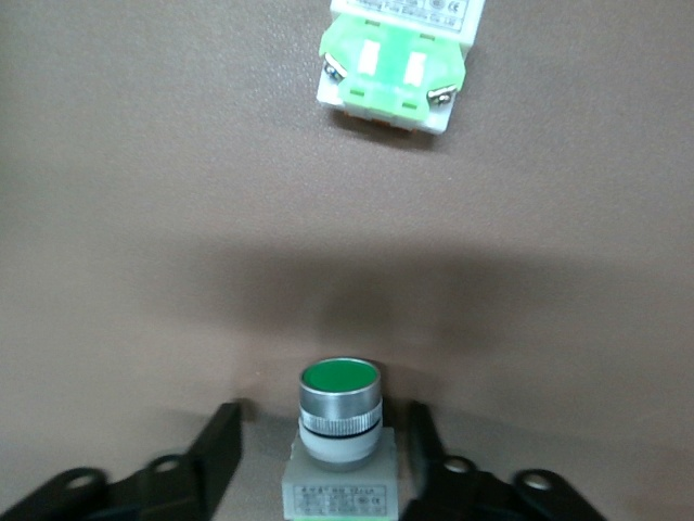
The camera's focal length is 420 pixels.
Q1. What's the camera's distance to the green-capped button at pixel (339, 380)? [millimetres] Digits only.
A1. 138

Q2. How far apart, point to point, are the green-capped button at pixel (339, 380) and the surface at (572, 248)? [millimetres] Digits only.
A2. 89

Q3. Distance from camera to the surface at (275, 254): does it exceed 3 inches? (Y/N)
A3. Y

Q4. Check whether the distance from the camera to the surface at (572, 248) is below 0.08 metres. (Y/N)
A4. N

